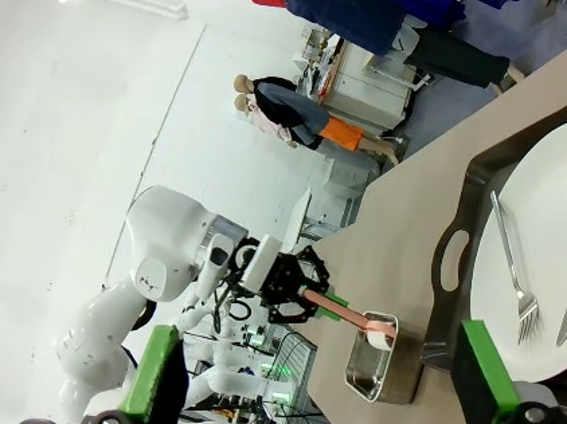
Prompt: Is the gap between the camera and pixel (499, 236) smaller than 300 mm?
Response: no

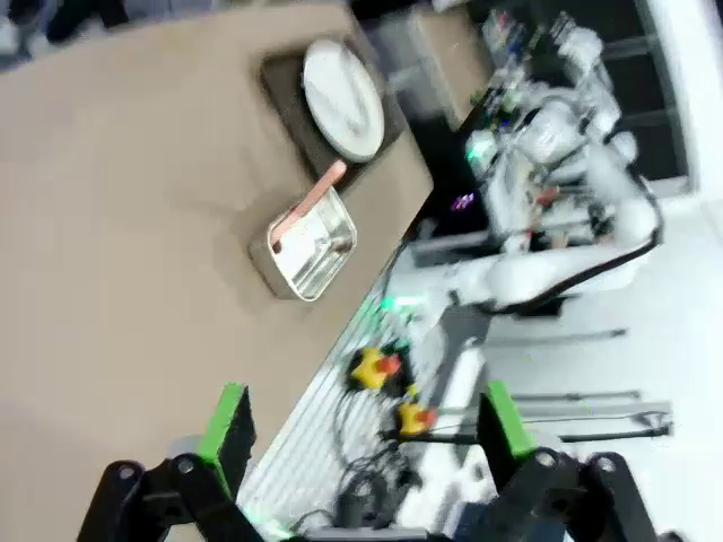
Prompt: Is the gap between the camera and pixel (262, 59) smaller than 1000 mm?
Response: yes

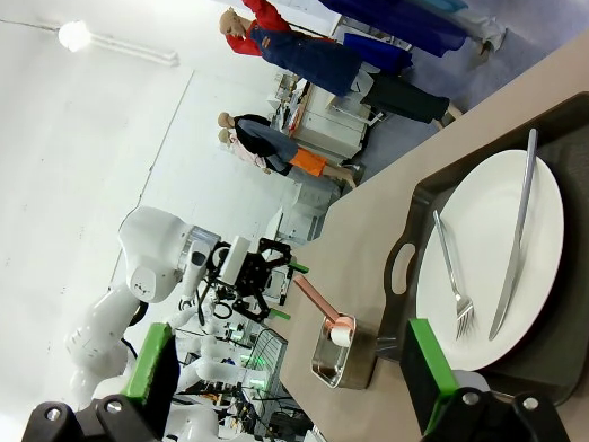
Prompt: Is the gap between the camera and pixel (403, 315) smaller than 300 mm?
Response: no

